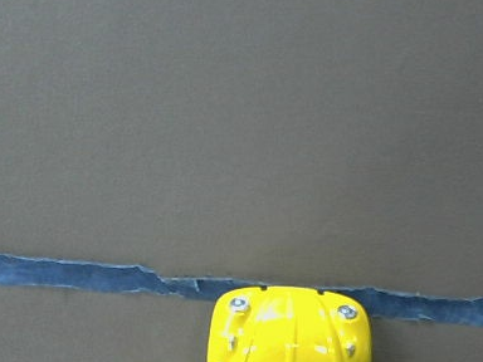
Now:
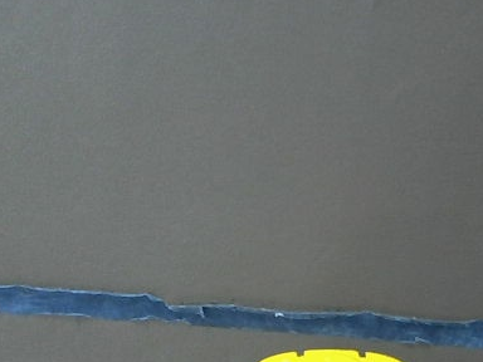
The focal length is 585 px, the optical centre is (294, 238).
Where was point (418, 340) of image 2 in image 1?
[421, 317]
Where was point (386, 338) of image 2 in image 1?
[389, 315]
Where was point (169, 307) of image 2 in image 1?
[161, 279]
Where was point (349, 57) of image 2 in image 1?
[354, 18]
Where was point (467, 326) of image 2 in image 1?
[473, 303]
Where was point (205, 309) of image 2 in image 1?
[200, 282]
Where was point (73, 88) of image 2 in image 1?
[62, 46]
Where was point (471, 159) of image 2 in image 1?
[479, 128]
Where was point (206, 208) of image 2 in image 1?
[202, 175]
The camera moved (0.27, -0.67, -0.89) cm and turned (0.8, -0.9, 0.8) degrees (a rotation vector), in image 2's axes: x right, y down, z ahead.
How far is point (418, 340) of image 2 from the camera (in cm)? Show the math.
Same point in image 1: (421, 317)
Lens distortion: small
Corrected for the turn = (421, 317) rotated by (-0.8, 0.9, -0.8) degrees = (432, 324)
Shift in y = 324 - 340 = -16 px
Pixels from centre = 324 - 238 = 86 px
Depth = (focal length × move down - pixels from centre × move ahead) / shift = (585 × (-0.67) - 86 × (-0.89)) / (-16) = (-391.95 - (-76.54)) / (-16) = -315.41 / (-16) = 19.7 cm
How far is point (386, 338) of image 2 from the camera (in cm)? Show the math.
Same point in image 1: (389, 315)
Lens distortion: small
Corrected for the turn = (389, 315) rotated by (-0.8, 0.9, -0.8) degrees = (400, 322)
Shift in y = 322 - 338 = -16 px
Pixels from centre = 322 - 238 = 84 px
Depth = (focal length × move down - pixels from centre × move ahead) / shift = (585 × (-0.67) - 84 × (-0.89)) / (-16) = (-391.95 - (-74.76)) / (-16) = -317.19 / (-16) = 19.8 cm
